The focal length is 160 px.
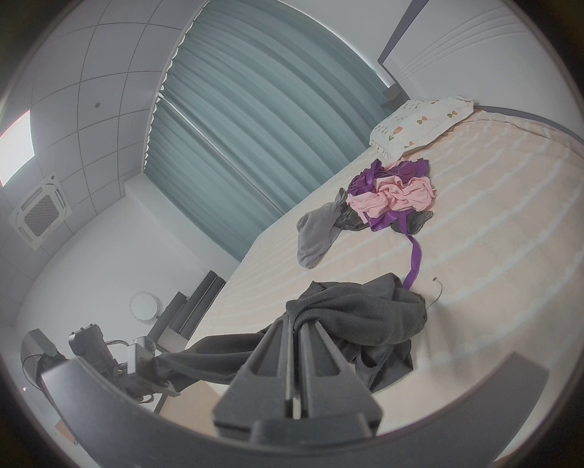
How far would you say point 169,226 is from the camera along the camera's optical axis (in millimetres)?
2388

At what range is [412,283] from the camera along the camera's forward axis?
0.22 m

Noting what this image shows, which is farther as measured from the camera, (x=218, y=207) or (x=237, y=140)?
(x=218, y=207)

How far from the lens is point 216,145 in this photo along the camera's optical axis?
1.66 meters

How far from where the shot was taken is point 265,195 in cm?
191.8

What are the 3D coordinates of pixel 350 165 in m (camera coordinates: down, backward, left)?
(-0.508, -1.066, -0.437)

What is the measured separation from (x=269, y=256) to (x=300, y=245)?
0.47m

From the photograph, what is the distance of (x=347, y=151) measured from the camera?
1359mm

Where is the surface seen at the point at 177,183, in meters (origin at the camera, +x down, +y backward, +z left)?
(-0.854, -2.233, 1.925)

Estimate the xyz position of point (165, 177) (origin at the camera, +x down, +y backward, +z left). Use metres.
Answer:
(-1.004, -2.233, 2.242)

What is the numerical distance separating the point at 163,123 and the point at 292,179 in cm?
213.7

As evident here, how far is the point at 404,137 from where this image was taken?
0.47m

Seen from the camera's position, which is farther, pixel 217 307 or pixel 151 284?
pixel 151 284

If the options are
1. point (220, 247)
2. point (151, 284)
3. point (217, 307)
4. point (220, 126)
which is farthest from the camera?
point (220, 247)

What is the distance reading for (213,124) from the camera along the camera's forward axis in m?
1.50

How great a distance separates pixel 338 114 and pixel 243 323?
167.9cm

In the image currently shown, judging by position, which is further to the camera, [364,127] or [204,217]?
[204,217]

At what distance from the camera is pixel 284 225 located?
4.124 feet

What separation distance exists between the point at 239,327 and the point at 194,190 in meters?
2.36

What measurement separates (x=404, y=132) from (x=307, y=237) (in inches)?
22.39

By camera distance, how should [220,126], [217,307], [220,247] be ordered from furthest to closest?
[220,247]
[220,126]
[217,307]

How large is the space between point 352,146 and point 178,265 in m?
3.21

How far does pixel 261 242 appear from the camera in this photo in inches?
58.18
